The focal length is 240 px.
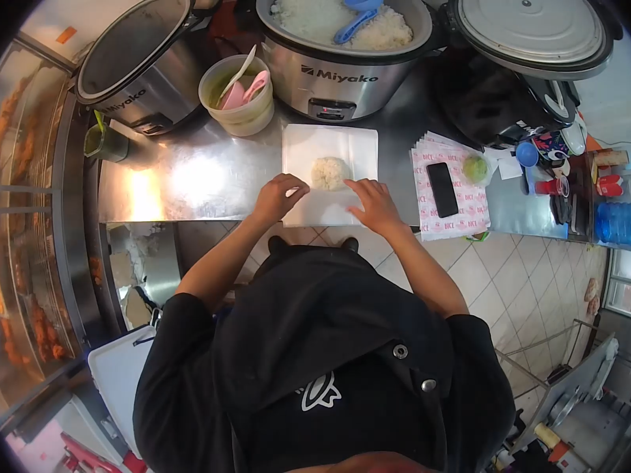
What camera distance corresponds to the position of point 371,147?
64.0 cm

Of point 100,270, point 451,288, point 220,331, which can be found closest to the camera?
point 220,331

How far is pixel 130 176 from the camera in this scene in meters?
0.611

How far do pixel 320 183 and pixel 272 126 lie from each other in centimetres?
29.2

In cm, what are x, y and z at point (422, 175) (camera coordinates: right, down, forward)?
(31.8, -18.4, 65.9)

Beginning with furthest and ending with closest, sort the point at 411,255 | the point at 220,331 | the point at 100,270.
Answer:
the point at 100,270
the point at 411,255
the point at 220,331

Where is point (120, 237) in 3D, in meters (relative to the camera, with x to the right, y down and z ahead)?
(-1.356, -0.011, 1.277)

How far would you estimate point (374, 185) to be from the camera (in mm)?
542

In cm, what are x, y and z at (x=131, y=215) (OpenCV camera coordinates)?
(-59.6, -7.5, 62.0)

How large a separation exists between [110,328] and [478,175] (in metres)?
1.371

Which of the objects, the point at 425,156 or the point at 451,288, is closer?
the point at 451,288

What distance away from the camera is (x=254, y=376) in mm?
183

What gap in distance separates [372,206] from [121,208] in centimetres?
77.6

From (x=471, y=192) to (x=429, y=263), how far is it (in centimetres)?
39.2

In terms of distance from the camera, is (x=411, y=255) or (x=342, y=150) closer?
(x=411, y=255)

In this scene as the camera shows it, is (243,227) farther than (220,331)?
Yes

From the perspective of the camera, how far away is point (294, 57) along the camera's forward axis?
1.282 ft

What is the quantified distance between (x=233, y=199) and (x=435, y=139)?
63.0 cm

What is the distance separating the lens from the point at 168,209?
625 millimetres

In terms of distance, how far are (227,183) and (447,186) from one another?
64.4 centimetres

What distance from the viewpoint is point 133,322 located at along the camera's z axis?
51.47 inches

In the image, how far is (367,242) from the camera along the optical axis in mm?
1555

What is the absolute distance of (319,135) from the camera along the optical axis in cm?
62.9
